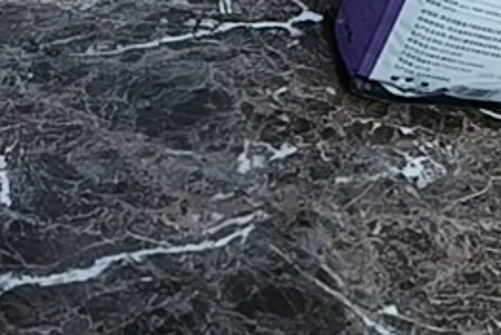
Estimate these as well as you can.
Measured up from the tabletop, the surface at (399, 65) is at 4.3 cm.
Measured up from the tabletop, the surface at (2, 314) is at 0.0 cm.
